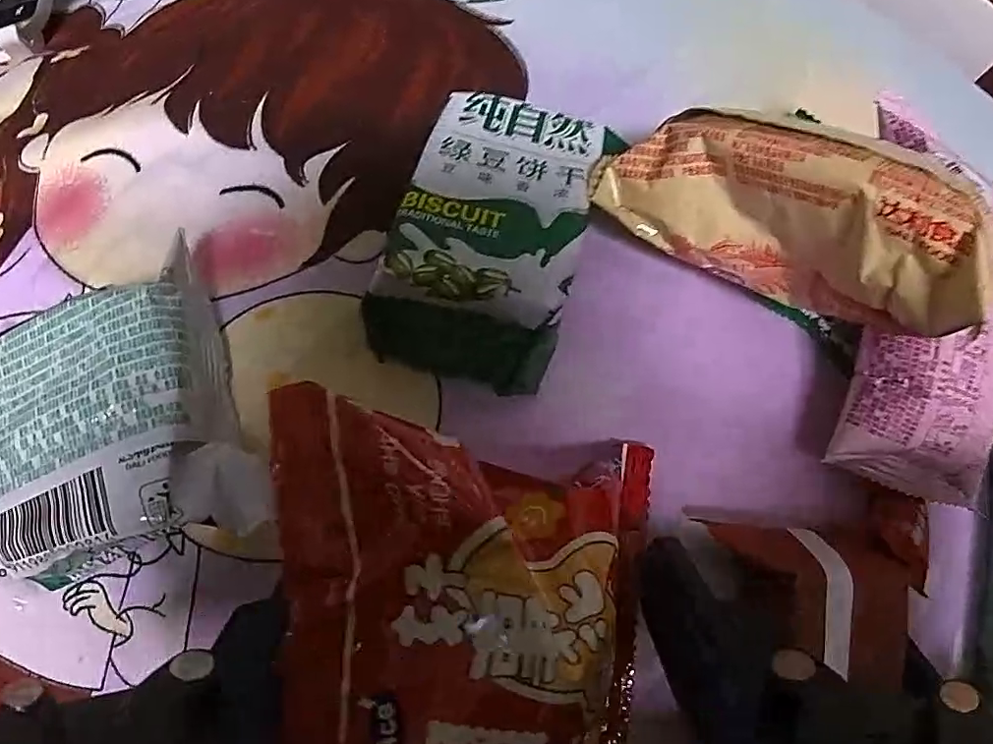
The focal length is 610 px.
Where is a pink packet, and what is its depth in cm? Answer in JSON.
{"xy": [922, 397], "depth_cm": 11.6}
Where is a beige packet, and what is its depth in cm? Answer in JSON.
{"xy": [785, 210], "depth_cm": 10.9}
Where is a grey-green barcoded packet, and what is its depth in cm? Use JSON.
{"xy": [87, 407], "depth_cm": 9.7}
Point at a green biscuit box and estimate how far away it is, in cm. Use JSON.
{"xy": [490, 230], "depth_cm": 12.4}
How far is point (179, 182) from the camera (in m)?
0.137
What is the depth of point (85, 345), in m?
0.100
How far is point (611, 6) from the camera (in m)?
0.181
